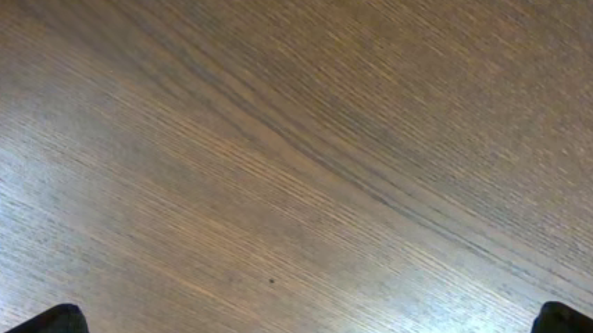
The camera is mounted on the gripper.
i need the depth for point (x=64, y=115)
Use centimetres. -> Approximately 24.2 cm
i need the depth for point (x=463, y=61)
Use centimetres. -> Approximately 22.1 cm
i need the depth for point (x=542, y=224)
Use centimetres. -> Approximately 24.9 cm
